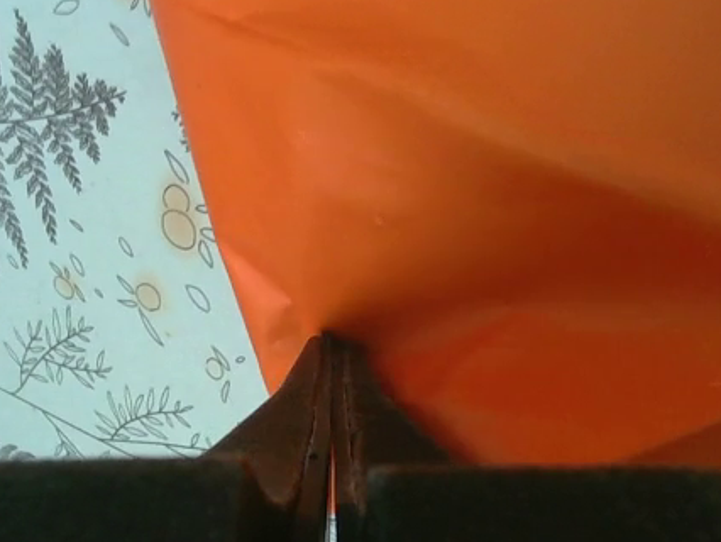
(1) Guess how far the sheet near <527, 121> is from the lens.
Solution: About 116 millimetres
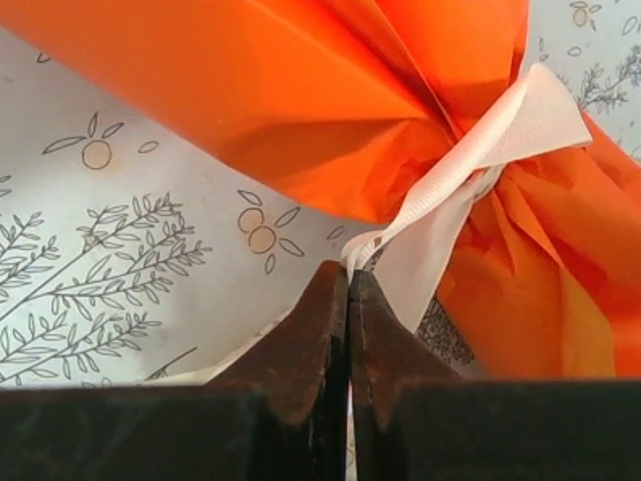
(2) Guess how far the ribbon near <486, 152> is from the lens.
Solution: About 148 millimetres
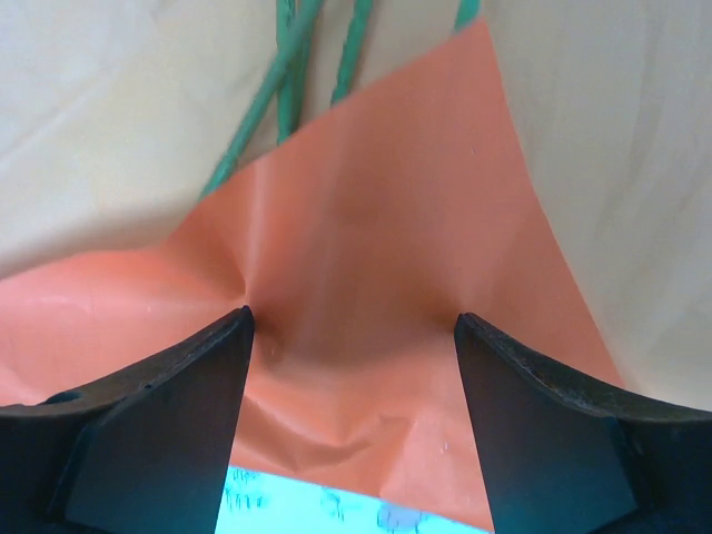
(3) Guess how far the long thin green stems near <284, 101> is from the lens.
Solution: About 131 millimetres
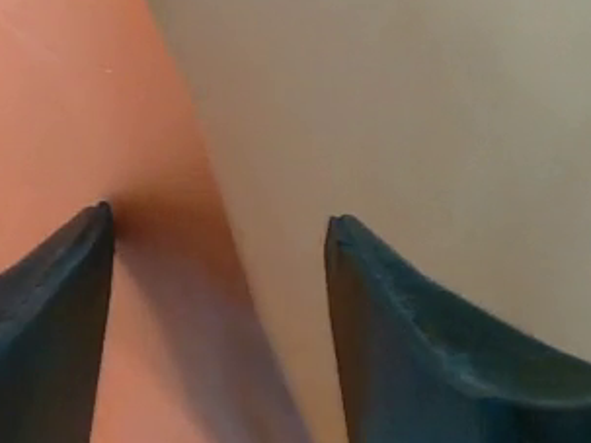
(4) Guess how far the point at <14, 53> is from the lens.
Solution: About 194 millimetres
